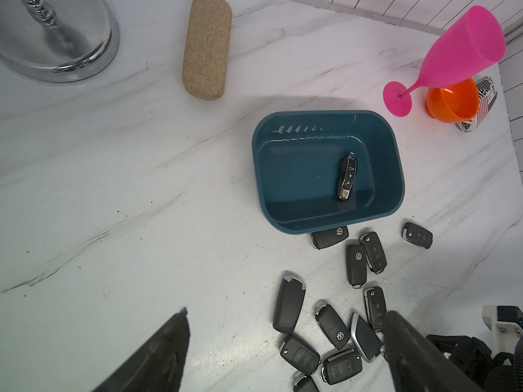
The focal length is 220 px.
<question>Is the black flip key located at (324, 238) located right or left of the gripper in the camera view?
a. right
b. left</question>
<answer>a</answer>
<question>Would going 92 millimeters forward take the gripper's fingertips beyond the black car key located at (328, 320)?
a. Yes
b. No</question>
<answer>b</answer>
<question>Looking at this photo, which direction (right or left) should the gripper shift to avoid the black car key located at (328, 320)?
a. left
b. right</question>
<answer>a</answer>
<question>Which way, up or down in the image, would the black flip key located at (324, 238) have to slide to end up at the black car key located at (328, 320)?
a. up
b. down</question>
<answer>b</answer>
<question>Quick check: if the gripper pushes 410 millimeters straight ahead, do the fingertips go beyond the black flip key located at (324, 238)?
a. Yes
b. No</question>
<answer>a</answer>
